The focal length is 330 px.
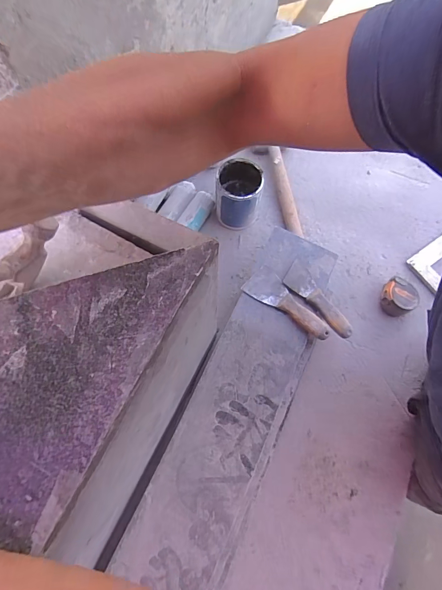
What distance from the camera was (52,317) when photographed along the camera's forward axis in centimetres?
26.5

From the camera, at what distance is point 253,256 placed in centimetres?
76.7

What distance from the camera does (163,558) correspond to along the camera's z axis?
0.488 m

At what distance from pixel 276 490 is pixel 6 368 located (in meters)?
0.528

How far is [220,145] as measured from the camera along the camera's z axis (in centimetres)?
24.1

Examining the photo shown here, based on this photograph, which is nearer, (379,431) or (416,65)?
(416,65)

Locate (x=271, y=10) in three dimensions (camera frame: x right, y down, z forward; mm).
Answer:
(150, -854, 979)

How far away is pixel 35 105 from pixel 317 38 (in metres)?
0.180

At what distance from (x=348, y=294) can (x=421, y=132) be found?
0.580 m

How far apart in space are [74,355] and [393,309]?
0.663m

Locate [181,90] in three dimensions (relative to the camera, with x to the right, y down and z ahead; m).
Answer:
(-0.024, -0.124, 0.199)

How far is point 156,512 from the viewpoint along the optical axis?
50.3cm

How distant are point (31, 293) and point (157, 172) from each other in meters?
0.149

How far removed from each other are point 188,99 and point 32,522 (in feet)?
0.954

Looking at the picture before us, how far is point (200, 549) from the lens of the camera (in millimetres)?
495

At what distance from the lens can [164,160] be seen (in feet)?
0.727

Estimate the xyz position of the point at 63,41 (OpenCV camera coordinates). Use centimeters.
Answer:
(-19.9, -32.1, 41.3)

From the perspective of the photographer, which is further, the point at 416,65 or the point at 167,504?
the point at 167,504

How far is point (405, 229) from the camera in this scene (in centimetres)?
80.0

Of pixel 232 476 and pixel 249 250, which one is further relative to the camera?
pixel 249 250

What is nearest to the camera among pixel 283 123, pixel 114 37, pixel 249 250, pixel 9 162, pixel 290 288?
pixel 9 162

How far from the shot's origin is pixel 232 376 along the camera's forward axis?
57.9cm

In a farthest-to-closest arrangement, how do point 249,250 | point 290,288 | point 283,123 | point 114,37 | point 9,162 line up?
point 249,250, point 290,288, point 114,37, point 283,123, point 9,162
